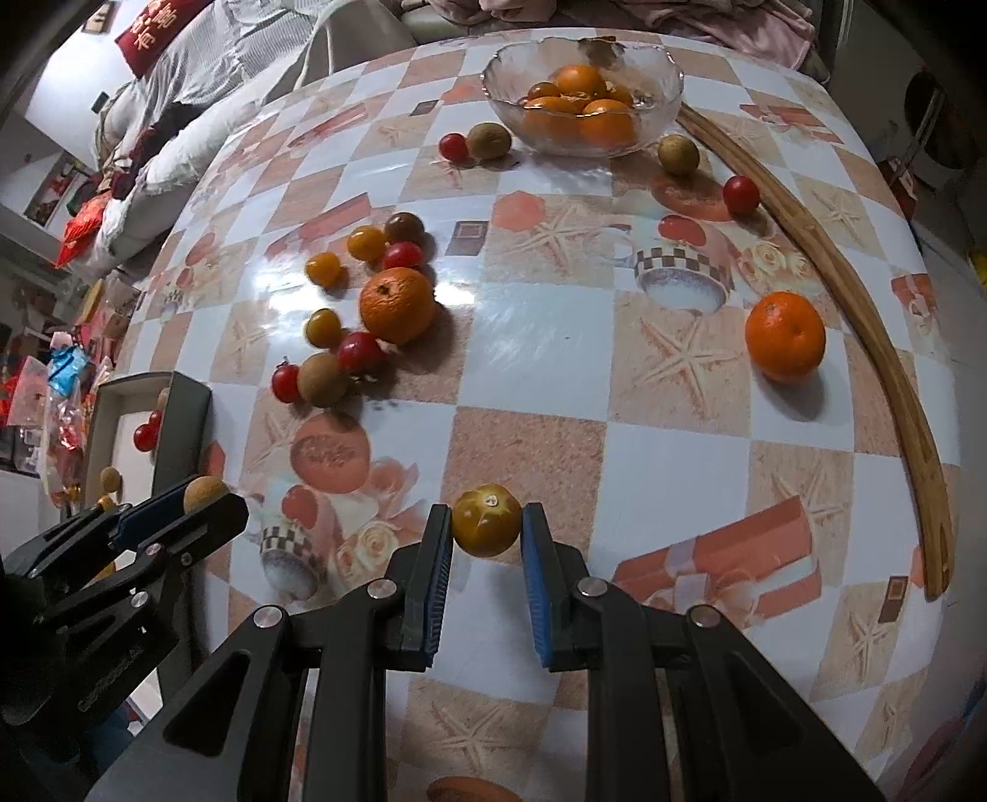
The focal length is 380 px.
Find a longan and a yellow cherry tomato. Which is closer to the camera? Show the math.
Longan: pixel (677, 155), depth ≈ 15.0 cm
Yellow cherry tomato: pixel (486, 520), depth ≈ 10.8 cm
Depths: 10.8 < 15.0
Closer to the camera: yellow cherry tomato
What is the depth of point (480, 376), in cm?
16.9
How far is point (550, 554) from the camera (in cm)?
8.7
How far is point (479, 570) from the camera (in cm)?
15.0
